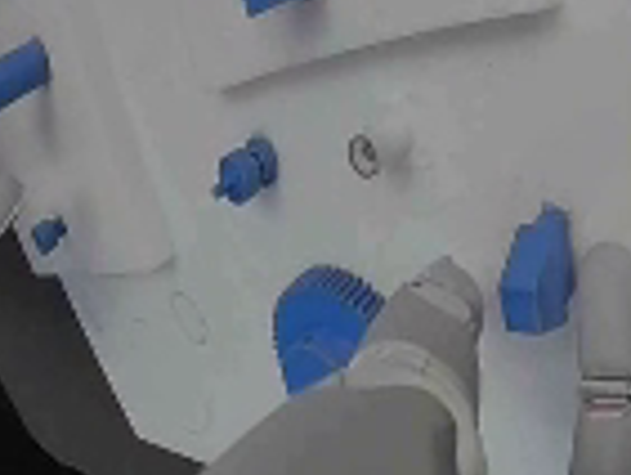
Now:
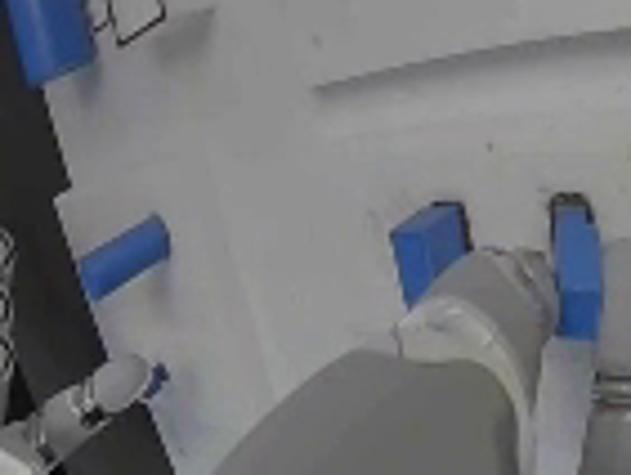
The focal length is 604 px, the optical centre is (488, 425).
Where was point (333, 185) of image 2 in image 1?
out of view
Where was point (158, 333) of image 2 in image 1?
[47, 170]
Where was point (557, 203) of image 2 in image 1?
out of view
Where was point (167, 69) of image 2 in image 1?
out of view
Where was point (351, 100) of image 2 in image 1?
out of view
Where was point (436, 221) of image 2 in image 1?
out of view
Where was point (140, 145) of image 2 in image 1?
out of view
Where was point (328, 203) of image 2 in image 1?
out of view
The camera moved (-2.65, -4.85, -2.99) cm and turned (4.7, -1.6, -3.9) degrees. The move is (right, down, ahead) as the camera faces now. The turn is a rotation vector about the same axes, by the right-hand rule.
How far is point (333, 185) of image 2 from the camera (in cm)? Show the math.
Match in image 1: out of view, so can't triangulate
Depth ≈ 17.6 cm
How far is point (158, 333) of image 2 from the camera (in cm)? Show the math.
Match in image 1: (47, 170)
Lens distortion: too large to triangulate
Depth ≈ 26.7 cm
